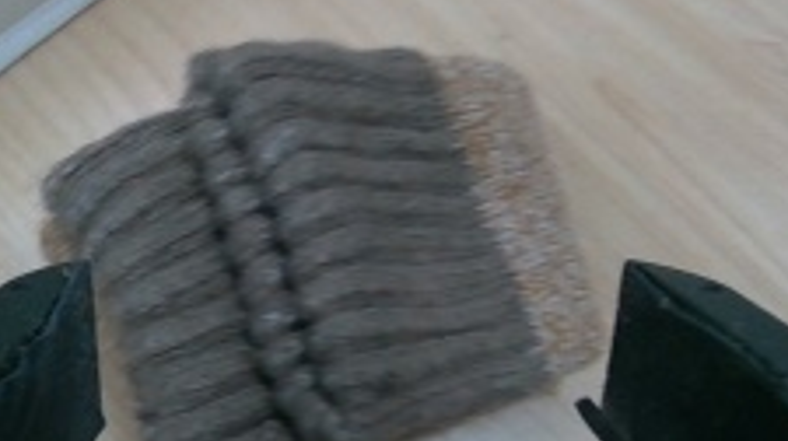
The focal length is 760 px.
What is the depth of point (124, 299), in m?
0.140
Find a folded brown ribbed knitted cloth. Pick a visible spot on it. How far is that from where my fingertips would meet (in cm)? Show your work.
Where the fingertips would meet: at (349, 302), depth ≈ 11.2 cm
Folded brown ribbed knitted cloth: at (316, 278), depth ≈ 14.0 cm
Forward = object depth − fingertip depth = 14.0 − 11.2 = 2.8 cm
Right of the fingertips ≈ -0.4 cm
Down from the fingertips ≈ -0.3 cm
Distance = √(forward² + right² + down²) = √(2.8² + (-0.4)² + (-0.3)²) = 2.8 cm
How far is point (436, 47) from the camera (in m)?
0.261
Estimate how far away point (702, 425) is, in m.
0.080
